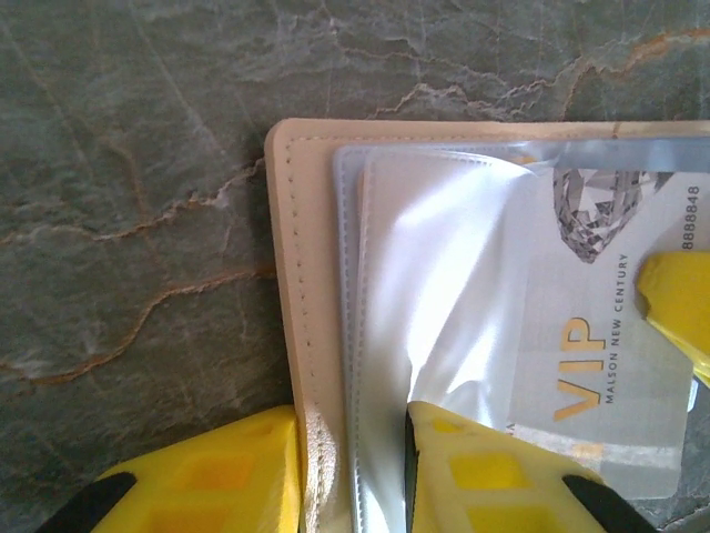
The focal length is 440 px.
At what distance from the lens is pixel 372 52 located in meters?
0.09

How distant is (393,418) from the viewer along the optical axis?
0.09 meters

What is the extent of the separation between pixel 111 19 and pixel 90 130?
17mm

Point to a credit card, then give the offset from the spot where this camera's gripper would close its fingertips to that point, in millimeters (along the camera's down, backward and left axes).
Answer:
[588,333], offset (-18, -17, -60)

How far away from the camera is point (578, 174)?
4.12 inches

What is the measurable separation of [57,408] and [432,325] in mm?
70

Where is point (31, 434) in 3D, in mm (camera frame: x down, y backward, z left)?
(27, -70, 52)

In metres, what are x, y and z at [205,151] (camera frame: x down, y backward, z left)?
(-0.020, -0.075, 0.025)

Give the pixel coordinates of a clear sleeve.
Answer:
[444, 289]

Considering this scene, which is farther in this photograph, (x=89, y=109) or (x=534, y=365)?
(x=534, y=365)

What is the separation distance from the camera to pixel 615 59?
0.12 m

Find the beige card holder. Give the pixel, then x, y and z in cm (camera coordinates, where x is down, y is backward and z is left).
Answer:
(293,278), at (0.2, -8.2, 1.1)

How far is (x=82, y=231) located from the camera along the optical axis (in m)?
0.07

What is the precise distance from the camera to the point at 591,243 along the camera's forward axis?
107 millimetres

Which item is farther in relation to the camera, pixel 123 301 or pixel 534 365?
pixel 534 365

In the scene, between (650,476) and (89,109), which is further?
(650,476)

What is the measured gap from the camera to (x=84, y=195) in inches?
2.68

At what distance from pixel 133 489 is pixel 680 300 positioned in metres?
0.12

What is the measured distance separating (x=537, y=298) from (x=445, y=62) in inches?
2.33

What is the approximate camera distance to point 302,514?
89 mm
